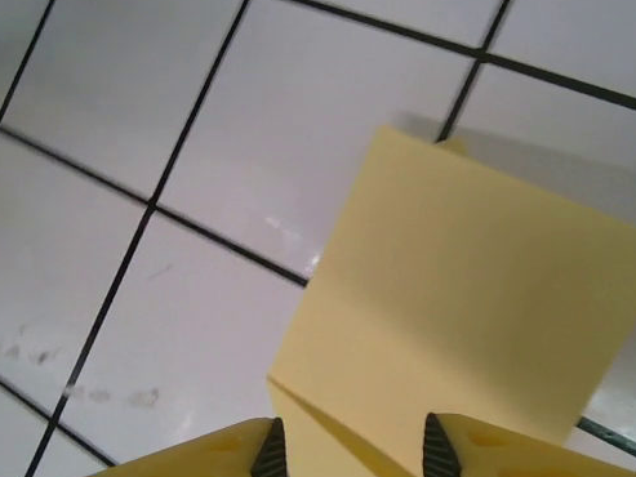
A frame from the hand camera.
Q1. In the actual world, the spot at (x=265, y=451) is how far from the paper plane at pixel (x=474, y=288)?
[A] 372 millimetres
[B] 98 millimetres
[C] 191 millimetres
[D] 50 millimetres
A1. B

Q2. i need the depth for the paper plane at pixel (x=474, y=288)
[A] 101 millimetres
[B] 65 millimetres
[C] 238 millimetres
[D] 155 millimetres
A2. D

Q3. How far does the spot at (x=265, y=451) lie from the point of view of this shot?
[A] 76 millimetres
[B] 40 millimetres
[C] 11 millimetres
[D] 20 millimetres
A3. A

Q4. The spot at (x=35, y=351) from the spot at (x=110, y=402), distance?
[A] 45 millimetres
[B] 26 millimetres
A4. A

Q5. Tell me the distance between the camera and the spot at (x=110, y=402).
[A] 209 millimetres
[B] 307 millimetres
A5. A

